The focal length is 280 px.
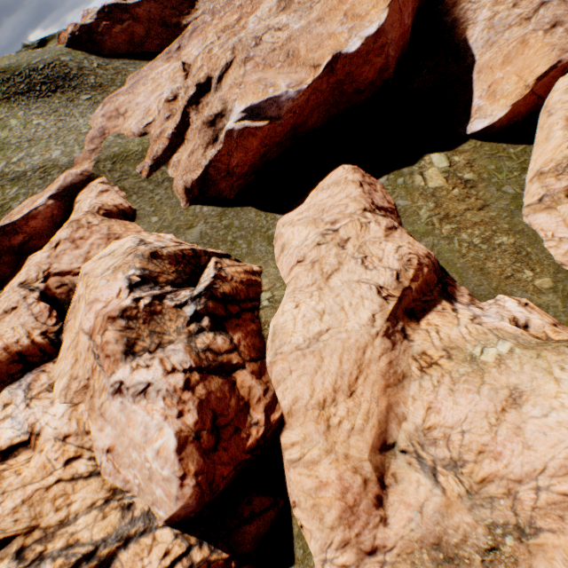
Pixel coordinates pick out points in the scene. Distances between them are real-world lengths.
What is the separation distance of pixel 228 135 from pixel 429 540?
26866 millimetres

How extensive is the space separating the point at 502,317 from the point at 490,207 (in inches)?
418

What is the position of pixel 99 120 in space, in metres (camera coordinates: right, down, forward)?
(-23.42, -20.83, 36.12)

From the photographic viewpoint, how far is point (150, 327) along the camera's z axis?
14500 mm

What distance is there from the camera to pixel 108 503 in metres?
12.6

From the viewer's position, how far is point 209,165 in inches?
987

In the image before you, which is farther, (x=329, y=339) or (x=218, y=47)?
(x=218, y=47)

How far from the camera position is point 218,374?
14227 mm

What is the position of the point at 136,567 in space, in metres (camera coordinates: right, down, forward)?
(-5.73, 11.00, 11.02)

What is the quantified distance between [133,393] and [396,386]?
12647mm

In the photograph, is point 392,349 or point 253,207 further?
point 253,207

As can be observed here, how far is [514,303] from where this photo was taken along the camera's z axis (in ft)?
54.5

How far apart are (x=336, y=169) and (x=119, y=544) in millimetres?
26790

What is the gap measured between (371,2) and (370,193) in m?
18.5

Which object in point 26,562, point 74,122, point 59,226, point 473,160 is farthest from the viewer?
point 74,122

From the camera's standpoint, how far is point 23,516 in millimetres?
11523

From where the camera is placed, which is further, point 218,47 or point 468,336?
point 218,47

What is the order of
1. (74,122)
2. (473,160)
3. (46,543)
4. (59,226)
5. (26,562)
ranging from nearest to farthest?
(26,562) → (46,543) → (473,160) → (59,226) → (74,122)

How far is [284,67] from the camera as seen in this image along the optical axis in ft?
90.8

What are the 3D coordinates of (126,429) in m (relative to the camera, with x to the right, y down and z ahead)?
(-7.34, 6.76, 13.23)

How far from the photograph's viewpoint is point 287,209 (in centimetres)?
2472

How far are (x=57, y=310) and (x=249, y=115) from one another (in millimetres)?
21011

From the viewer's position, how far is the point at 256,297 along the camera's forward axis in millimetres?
18797
